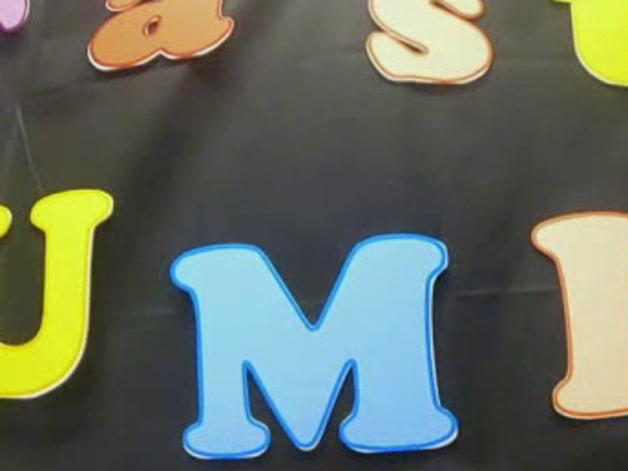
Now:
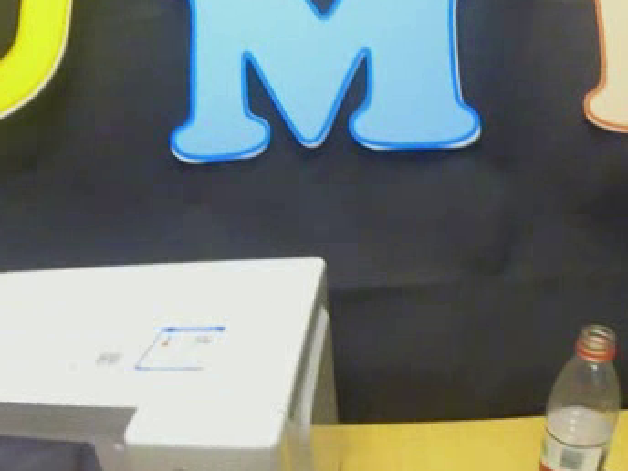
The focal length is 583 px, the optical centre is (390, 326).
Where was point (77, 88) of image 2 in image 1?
[99, 376]
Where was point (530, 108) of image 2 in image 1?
[503, 403]
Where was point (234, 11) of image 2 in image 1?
[234, 321]
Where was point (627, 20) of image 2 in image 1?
[591, 303]
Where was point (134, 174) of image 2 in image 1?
[154, 460]
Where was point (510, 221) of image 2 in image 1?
out of view
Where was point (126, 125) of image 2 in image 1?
[144, 416]
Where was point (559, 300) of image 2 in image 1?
out of view
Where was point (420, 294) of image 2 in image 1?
out of view
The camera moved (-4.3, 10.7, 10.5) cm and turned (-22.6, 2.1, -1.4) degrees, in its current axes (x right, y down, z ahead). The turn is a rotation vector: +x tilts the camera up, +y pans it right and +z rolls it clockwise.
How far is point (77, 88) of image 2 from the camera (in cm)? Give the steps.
In image 1: (99, 376)
Lens distortion: too large to triangulate
Estimated depth ≈ 55.7 cm
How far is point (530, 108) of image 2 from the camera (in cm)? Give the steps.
In image 1: (503, 403)
Lens distortion: too large to triangulate
Estimated depth ≈ 59.8 cm
